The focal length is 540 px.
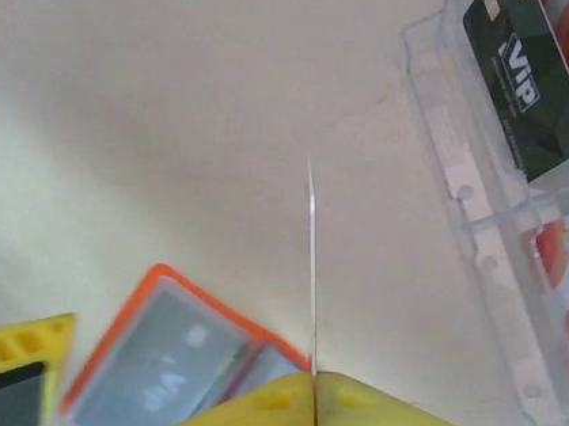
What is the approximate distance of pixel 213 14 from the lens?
1.047 ft

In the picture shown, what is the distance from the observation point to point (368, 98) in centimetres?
28.3

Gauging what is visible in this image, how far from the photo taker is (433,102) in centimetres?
27.2

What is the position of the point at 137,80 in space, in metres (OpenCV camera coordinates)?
(-0.089, -0.081, 0.329)

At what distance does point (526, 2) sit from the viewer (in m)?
0.199

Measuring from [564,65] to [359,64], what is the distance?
0.397 feet

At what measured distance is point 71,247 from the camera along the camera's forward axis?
1.079 ft

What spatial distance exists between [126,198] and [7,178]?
9.1 cm

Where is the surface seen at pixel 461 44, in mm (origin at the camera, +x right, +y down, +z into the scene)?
(92, -88, 272)

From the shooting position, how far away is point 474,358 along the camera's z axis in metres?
0.251

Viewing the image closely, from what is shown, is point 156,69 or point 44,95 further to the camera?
point 44,95

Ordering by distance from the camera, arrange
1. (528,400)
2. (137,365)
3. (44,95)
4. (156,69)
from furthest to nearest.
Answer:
(44,95), (156,69), (137,365), (528,400)

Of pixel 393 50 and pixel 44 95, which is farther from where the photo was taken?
pixel 44 95

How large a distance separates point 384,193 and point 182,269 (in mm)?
121

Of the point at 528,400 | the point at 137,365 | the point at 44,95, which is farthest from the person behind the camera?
the point at 44,95

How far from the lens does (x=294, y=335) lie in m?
0.280

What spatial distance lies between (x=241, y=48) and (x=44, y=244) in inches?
6.71

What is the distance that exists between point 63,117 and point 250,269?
161mm

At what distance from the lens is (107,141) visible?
330 millimetres

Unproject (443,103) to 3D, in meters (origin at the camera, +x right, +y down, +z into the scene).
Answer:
(0.082, -0.056, 0.271)

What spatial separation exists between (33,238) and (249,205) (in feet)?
0.474

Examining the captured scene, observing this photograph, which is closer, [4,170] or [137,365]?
[137,365]

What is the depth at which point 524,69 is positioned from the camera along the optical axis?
0.209 meters
